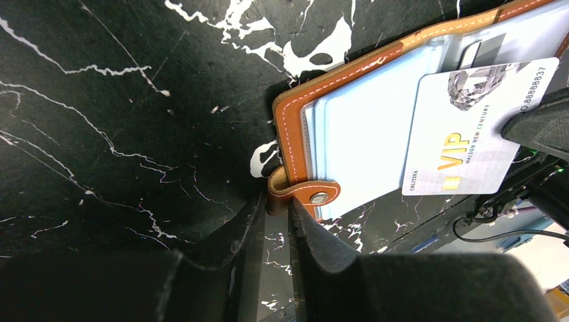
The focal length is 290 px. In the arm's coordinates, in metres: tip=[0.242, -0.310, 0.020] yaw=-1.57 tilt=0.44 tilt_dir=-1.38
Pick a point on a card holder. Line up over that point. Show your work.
Card holder: at (291, 182)
Spot straight below the gripper: (274, 198)
Gap right in the image ≈ 0.008 m
Gap up in the image ≈ 0.012 m
Image right, in the arm's axes = (cos(yaw), sin(yaw)) = (cos(-1.57), sin(-1.57)) = (0.001, -1.000)
Image up, in the arm's axes = (-sin(yaw), cos(yaw)) = (1.000, 0.001)
Move = gap right × image right + gap up × image up = 0.008 × (0.001, -1.000) + 0.012 × (1.000, 0.001) = (0.012, -0.008) m
New position = tip + move = (0.242, -0.310) + (0.012, -0.008) = (0.254, -0.318) m
Length of the move = √(0.012² + (-0.008)²) = 0.014 m
Lined up already (within 0.02 m)? 0.014 < 0.02, so yes
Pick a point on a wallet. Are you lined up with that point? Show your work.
Wallet: at (344, 114)
Spot straight below the gripper: (274, 198)
Gap right in the image ≈ 0.028 m
Gap up in the image ≈ 0.049 m
Image right, in the arm's axes = (cos(yaw), sin(yaw)) = (cos(-1.57), sin(-1.57)) = (0.001, -1.000)
Image up, in the arm's axes = (-sin(yaw), cos(yaw)) = (1.000, 0.001)
Move = gap right × image right + gap up × image up = 0.028 × (0.001, -1.000) + 0.049 × (1.000, 0.001) = (0.049, -0.028) m
New position = tip + move = (0.242, -0.310) + (0.049, -0.028) = (0.291, -0.338) m
Length of the move = √(0.049² + (-0.028)²) = 0.056 m
Lined up (within 0.02 m)? 0.056 ≥ 0.02, so no
